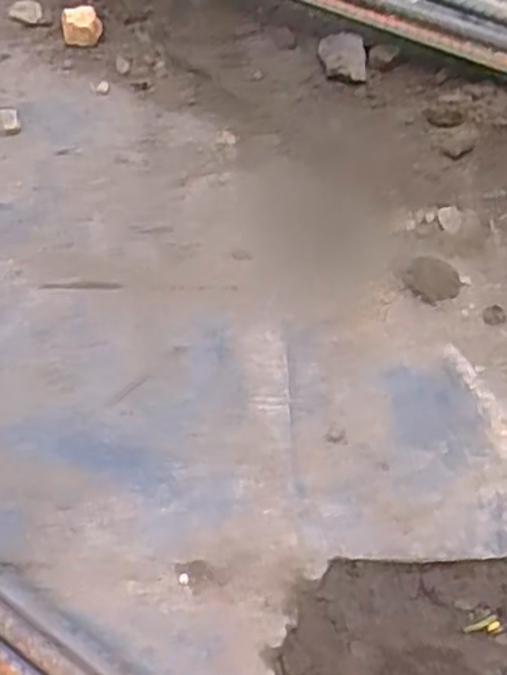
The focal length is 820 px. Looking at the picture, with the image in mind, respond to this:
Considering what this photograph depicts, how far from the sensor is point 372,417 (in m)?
0.535

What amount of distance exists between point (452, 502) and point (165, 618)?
186 mm

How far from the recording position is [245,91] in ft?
2.228

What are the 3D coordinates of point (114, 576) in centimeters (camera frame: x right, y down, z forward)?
(-8.1, 13.9, 47.8)

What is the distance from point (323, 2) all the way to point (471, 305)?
0.898ft

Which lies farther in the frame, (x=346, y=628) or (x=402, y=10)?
(x=402, y=10)

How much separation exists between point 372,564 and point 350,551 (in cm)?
1.5

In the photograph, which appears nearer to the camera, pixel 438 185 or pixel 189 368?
pixel 189 368

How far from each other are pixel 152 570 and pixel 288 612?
0.271ft

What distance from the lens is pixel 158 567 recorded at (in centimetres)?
48.1

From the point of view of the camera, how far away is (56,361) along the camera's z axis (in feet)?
1.815

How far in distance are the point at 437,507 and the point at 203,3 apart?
47.8 cm

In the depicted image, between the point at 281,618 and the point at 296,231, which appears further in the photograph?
the point at 296,231

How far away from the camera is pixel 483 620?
0.485 meters

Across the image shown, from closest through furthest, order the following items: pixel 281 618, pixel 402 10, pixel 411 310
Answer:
pixel 281 618
pixel 411 310
pixel 402 10

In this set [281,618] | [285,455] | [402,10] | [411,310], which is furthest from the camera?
[402,10]

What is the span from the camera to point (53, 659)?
1.423ft

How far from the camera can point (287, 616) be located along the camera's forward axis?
0.471 metres

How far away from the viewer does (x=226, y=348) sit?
0.563 m

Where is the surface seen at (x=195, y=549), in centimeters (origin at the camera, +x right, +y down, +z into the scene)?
(-3.4, 12.6, 48.7)

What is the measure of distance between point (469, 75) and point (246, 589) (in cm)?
43.2

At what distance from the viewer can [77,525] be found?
49.4 centimetres

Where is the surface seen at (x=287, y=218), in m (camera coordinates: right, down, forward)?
(0.026, -0.091, 0.620)
